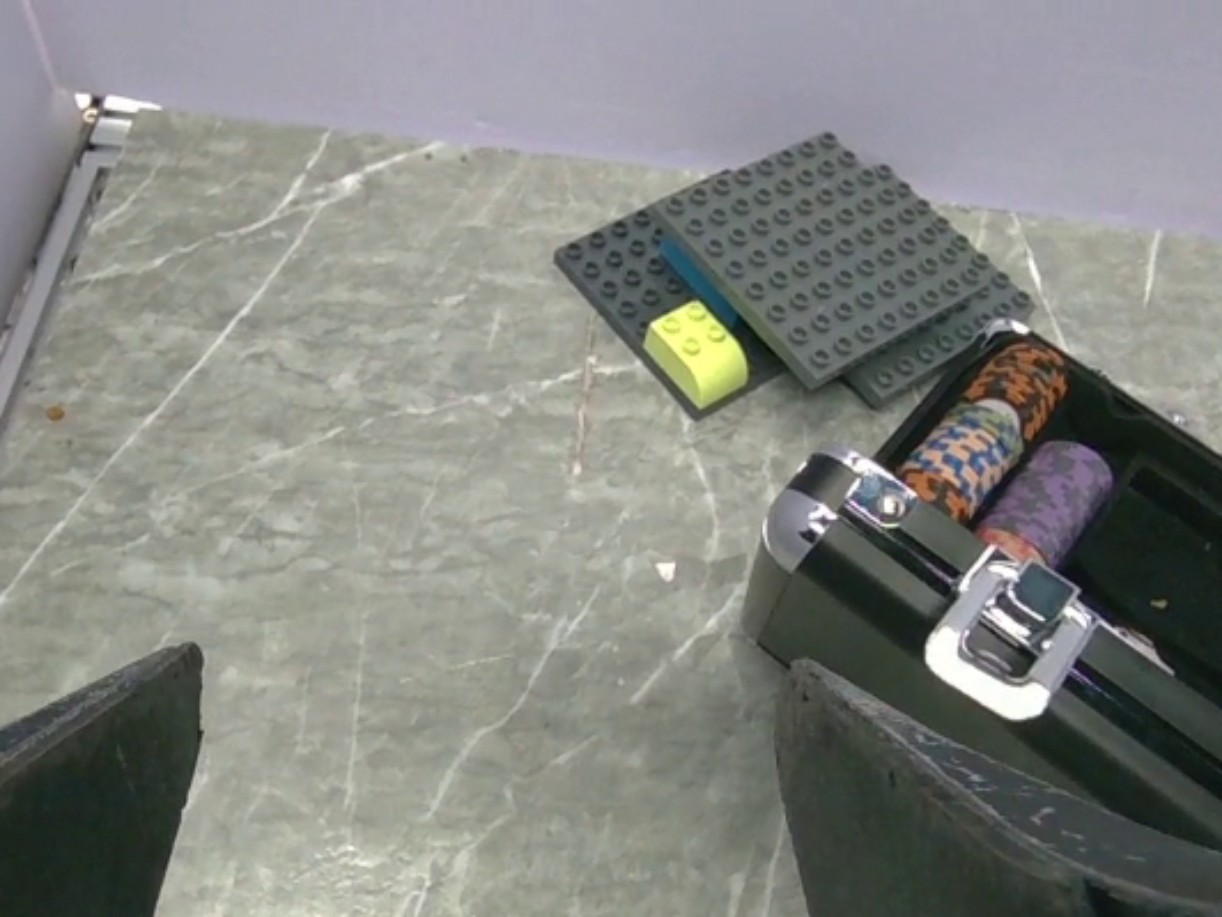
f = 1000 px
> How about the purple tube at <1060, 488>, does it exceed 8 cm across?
No
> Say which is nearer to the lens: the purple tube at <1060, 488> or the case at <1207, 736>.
case
